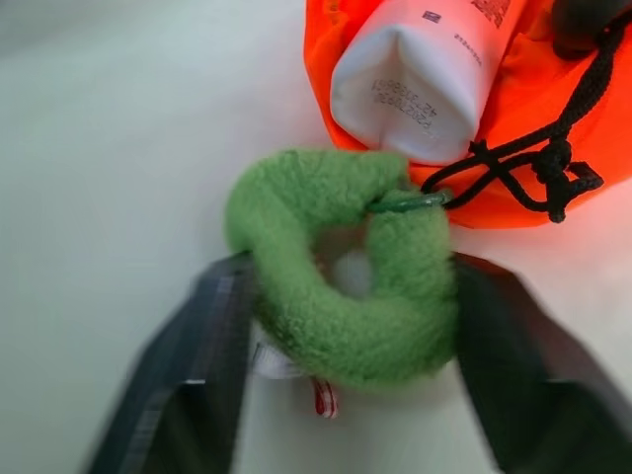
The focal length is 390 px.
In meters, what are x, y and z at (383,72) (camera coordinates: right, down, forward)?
(0.019, -0.042, 0.101)

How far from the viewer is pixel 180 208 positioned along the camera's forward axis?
0.124m

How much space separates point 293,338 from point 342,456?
0.098ft

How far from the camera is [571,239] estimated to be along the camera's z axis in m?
0.106

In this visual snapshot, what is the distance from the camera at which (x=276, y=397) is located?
3.69 inches

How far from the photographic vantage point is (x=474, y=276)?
0.268ft

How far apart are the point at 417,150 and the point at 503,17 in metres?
0.046

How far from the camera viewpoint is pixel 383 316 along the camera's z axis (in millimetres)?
86

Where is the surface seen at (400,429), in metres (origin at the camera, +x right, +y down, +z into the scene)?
(0.020, 0.044, 0.088)

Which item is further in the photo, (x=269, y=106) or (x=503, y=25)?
(x=269, y=106)

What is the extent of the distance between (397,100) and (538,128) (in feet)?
0.115

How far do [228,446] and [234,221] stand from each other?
53 millimetres

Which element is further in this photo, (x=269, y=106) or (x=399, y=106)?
(x=269, y=106)

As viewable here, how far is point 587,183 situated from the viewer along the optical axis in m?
0.084

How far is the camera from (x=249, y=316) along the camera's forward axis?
84 mm

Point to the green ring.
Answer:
(345, 296)

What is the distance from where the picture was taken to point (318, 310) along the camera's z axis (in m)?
0.084
